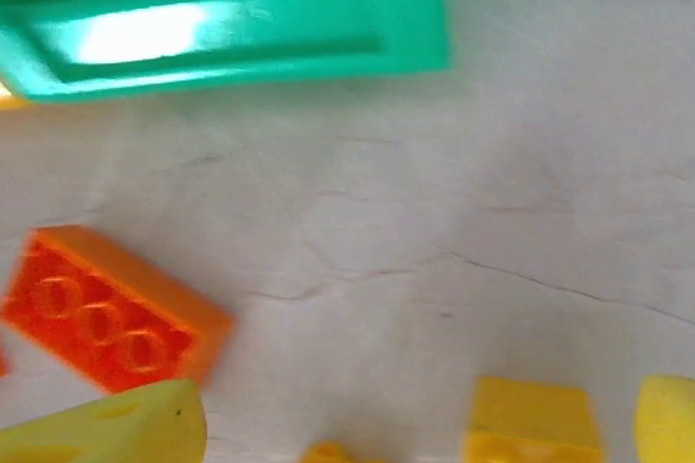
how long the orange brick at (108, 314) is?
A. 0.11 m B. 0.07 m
B.

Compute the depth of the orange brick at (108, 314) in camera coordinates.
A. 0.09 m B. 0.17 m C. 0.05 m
B.

